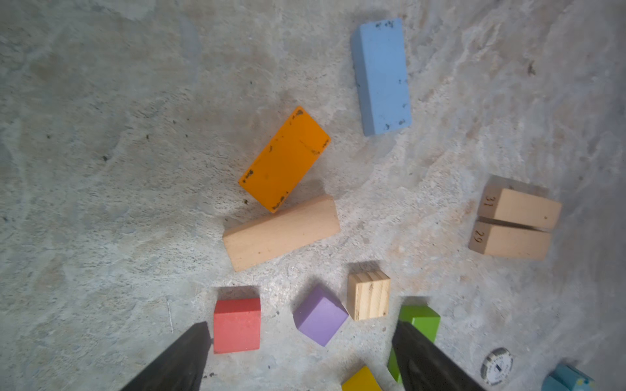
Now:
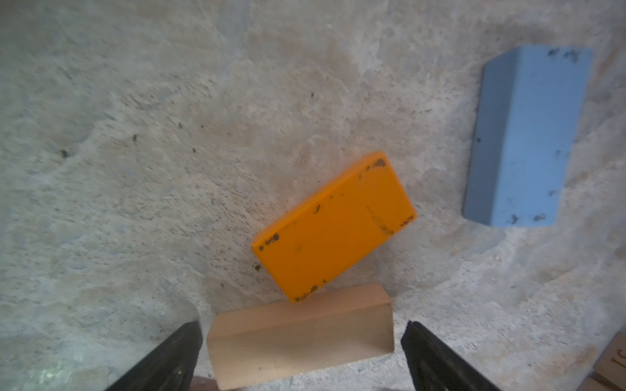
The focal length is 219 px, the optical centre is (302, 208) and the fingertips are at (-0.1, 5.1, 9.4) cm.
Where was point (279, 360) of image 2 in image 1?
[270, 245]
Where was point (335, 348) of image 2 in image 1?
[304, 233]
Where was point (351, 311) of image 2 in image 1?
[308, 207]
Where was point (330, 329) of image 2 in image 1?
[299, 221]
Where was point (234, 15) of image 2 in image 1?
[190, 45]
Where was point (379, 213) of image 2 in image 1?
[307, 142]
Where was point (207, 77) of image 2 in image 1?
[184, 87]
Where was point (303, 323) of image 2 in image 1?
[281, 221]
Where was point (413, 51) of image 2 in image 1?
[305, 41]
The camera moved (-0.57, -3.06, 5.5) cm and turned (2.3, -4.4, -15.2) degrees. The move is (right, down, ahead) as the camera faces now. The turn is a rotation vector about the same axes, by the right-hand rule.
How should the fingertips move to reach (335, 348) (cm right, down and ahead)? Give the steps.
Match in image 1: (304, 233)
Lens distortion: small
Without the rotation = (304, 233) rotated by (-2.3, 4.4, 15.2) degrees = (313, 244)
Parallax in y = 244 − 348 = -104 px
Pixels from centre = 244 − 208 = 36 px
Depth = (focal length × move down − pixels from centre × move ahead) ÷ parallax = (219 × (-3.06) − 36 × 5.5) ÷ (-104) = (-670.14 − 198) ÷ (-104) = -868.14 ÷ (-104) = 8.3 cm
Right of the camera ≈ 1.3 cm
Down from the camera ≈ 5.0 cm
Offset = (right, down, depth) − fingertips = (1.3, 5.0, 8.3) − (-0.1, 5.1, 9.4) = (1.4, -0.1, -1.1) cm
If I closed now, would that point be between the fingertips? yes
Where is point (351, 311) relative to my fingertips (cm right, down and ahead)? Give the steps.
Match in image 1: (308, 207)
Lens distortion: small
Without the rotation = (308, 207) rotated by (-2.3, 4.4, 15.2) degrees = (324, 220)
Parallax in y = 220 − 311 = -91 px
Pixels from centre = 220 − 208 = 12 px
Depth = (focal length × move down − pixels from centre × move ahead) ÷ parallax = (219 × (-3.06) − 12 × 5.5) ÷ (-91) = (-670.14 − 66) ÷ (-91) = -736.14 ÷ (-91) = 8.1 cm
Right of the camera ≈ 1.8 cm
Down from the camera ≈ 3.6 cm
Offset = (right, down, depth) − fingertips = (1.8, 3.6, 8.1) − (-0.1, 5.1, 9.4) = (1.9, -1.5, -1.3) cm
If I closed now, would that point be between the fingertips? no
